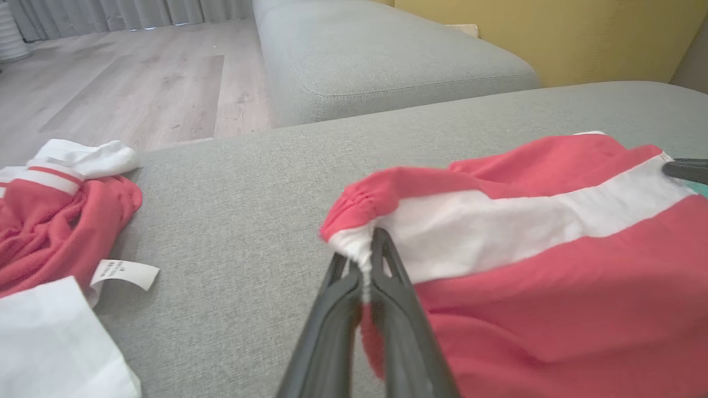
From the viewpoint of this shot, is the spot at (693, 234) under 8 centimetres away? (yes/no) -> no
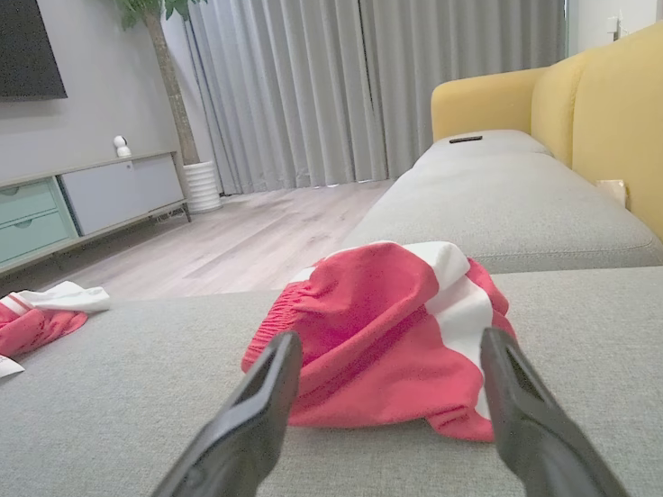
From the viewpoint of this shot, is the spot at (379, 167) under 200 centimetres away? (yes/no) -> no
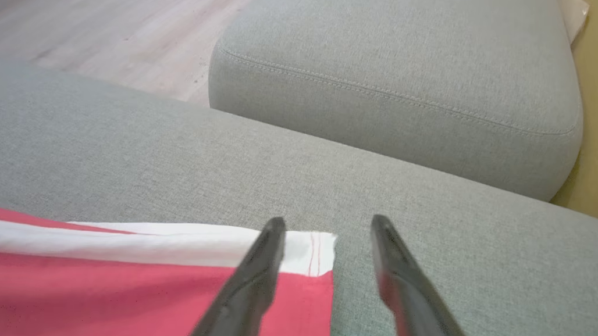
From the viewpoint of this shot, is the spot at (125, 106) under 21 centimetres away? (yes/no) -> no
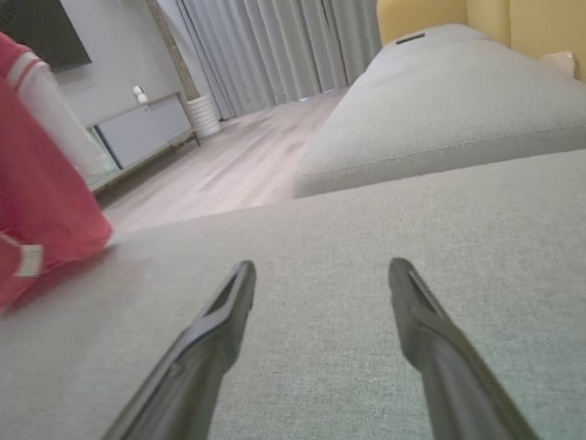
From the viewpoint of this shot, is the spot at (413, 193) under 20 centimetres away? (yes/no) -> no
